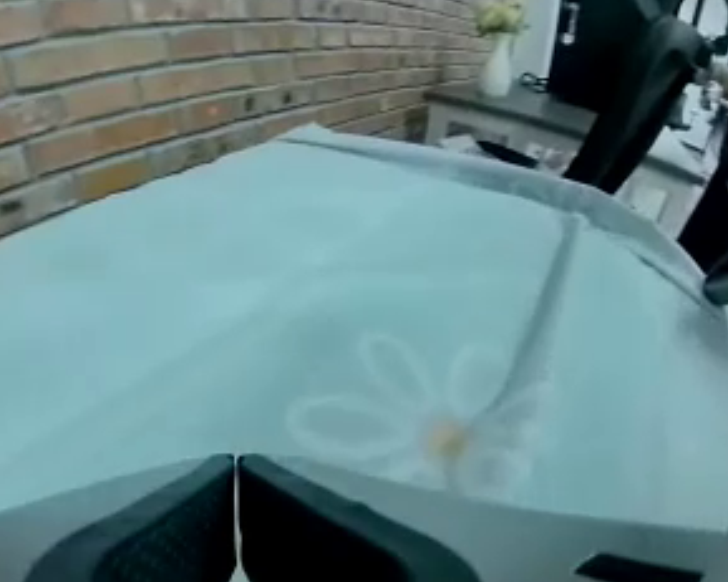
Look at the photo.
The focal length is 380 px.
Work out how far the surface at <411, 459> is from the camera's viewpoint.
Approx. 18.5 centimetres
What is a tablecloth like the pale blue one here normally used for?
It is used to cover a table, protecting its surface and making it look nice.
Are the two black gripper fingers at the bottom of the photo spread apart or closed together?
They are closed together, with only a thin gap between them.
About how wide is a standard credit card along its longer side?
About 8.6 centimetres
Check whether the tablecloth at <177, 260> lies at a greater depth than the surface at <152, 374>. (Y/N)
Y
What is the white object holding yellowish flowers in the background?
It is a white vase.
Compute the depth of the surface at <527, 280> in camera coordinates.
Approx. 32.5 centimetres
